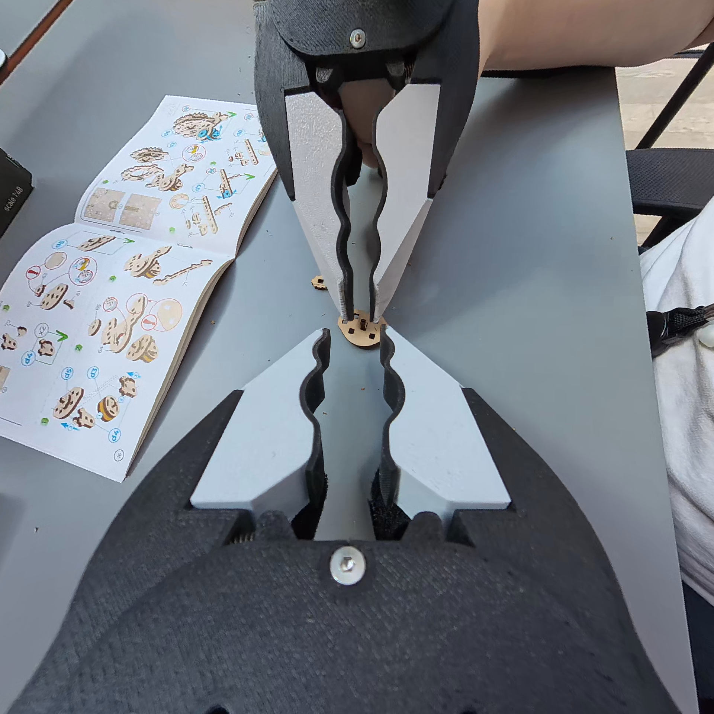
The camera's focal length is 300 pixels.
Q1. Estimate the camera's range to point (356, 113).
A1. 15.4 centimeters

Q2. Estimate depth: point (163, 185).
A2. 23.2 centimeters

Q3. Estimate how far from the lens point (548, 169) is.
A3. 21.5 centimeters

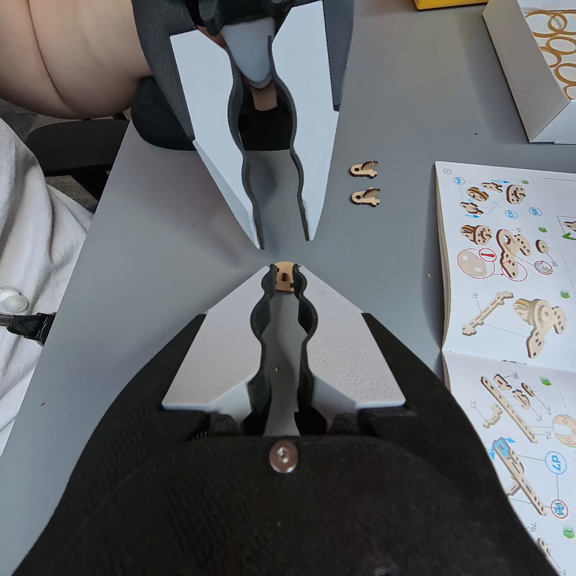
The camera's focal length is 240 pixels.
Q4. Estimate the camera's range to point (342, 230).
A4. 18.2 centimeters

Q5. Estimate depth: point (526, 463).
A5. 12.4 centimeters

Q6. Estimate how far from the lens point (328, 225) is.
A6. 18.4 centimeters

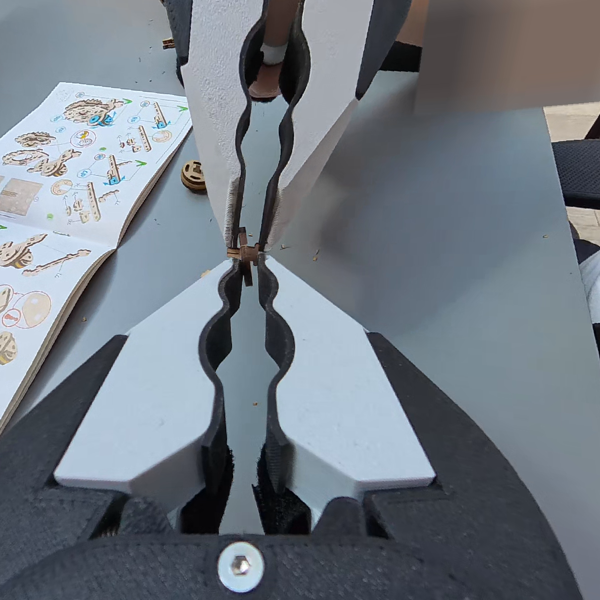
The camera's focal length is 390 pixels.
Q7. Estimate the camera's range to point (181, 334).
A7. 9.3 centimeters

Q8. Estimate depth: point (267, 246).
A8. 14.9 centimeters

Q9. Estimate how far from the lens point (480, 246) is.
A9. 23.6 centimeters

